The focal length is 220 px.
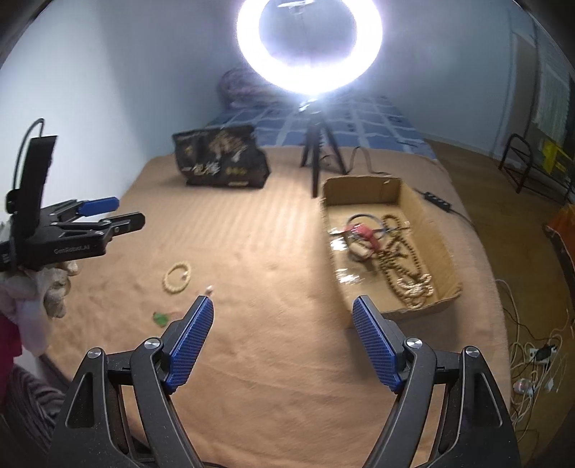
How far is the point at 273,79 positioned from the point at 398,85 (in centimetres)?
141.8

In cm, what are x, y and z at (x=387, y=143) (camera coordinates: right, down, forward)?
(35.4, -32.5, 64.2)

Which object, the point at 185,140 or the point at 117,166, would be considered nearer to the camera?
the point at 185,140

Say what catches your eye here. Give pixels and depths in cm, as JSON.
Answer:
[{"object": "red-strap watch", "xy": [363, 232], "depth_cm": 29.8}, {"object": "cardboard box", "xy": [391, 189], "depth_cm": 39.2}, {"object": "black tripod", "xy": [315, 162], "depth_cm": 43.7}]

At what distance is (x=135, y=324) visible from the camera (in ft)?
0.969

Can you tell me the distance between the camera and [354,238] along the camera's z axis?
13.30 inches

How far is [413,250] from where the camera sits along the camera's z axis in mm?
325

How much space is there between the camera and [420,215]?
0.326 meters

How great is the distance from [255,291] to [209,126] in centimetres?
95.6

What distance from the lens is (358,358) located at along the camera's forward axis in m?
0.240

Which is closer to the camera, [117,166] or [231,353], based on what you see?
[231,353]

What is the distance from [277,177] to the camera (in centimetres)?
52.3

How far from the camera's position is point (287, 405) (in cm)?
21.2

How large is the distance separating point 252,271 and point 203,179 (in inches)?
12.00

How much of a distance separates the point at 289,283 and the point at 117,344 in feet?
1.050

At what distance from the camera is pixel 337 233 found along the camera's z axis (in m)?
0.372

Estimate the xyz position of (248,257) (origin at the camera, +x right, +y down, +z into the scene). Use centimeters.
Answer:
(-5.8, 3.1, 36.7)
